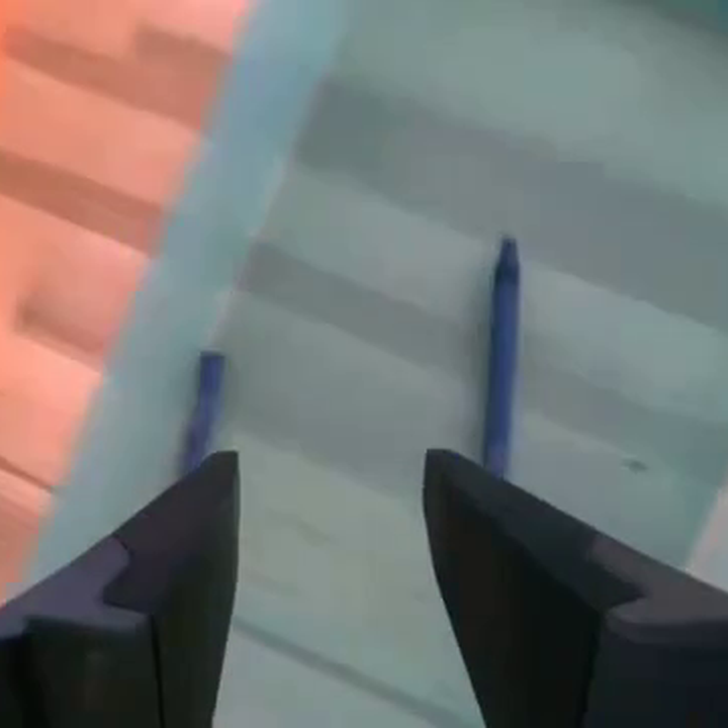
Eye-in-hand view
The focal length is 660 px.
does the tool need to go right to center on the blue crayon at (504, 294)
(A) No
(B) Yes
B

Along the tool's pointing axis, how far past the tip is the blue crayon at (504, 294)?
(A) 2.0 inches
(B) 4.2 inches
B

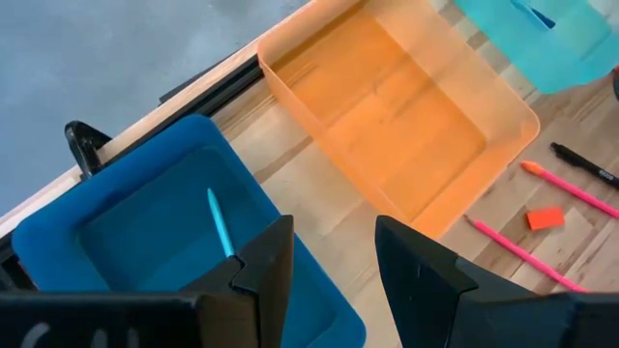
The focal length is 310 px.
does the tool need to go right to center on the light blue pen at (216, 211)
(A) Yes
(B) No
B

Along the tool's pointing axis, how far past the tip is the light blue pen at (216, 211)?
(A) 2.2 inches
(B) 5.1 inches
(C) 3.4 inches
(D) 7.9 inches
D

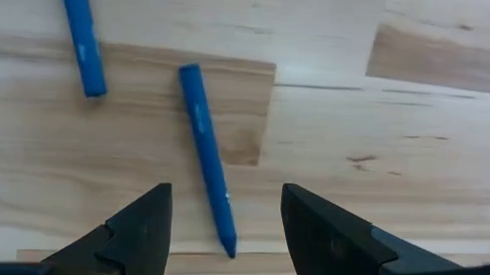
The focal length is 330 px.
does the tool need to go right to center on the blue crayon at (191, 75)
(A) Yes
(B) No
B

Along the tool's pointing axis, how far past the tip is the blue crayon at (191, 75)?
(A) 1.5 inches
(B) 1.0 inches
B

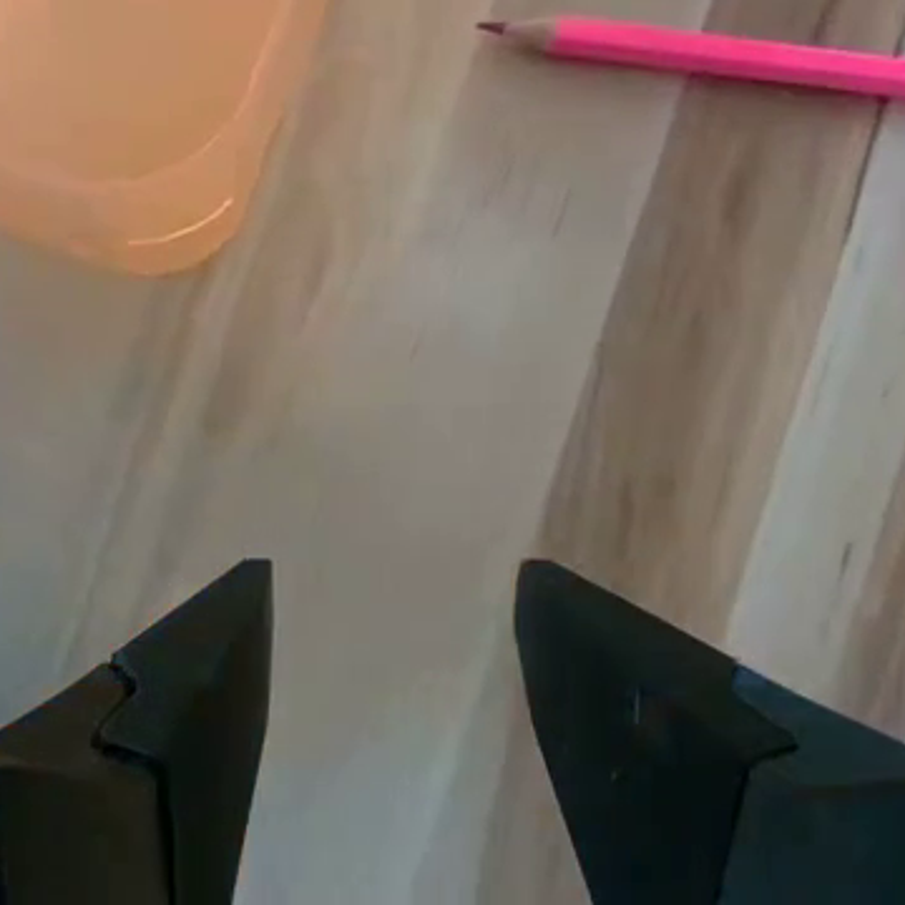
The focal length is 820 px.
does the tool need to go right to center on the pink pencil at (858, 66)
(A) Yes
(B) No
A

Along the tool's pointing axis, how far past the tip is the pink pencil at (858, 66)?
(A) 2.1 inches
(B) 3.6 inches
B

